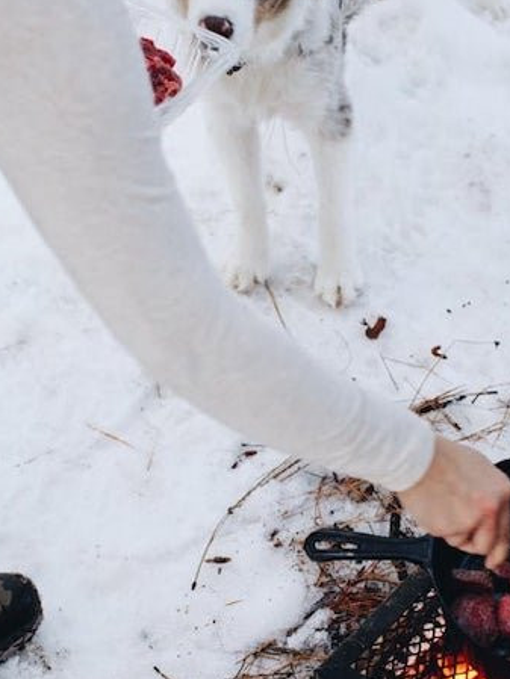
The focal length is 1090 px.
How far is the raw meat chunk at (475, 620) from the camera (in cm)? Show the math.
Edges: (480, 597), (480, 644)
Real size ≈ 8.7 cm
Size in the image = 644 - 597 = 47 px
Depth = focal length * real size / size in the image = 1090 * 8.7 / 47 = 201.8 cm
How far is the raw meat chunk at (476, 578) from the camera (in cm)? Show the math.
Edges: (454, 579), (493, 581)
Real size ≈ 7.5 cm
Size in the image = sqrt((493 - 454)^2 + (581 - 579)^2) = 39 px
Depth = focal length * real size / size in the image = 1090 * 7.5 / 39 = 209.6 cm
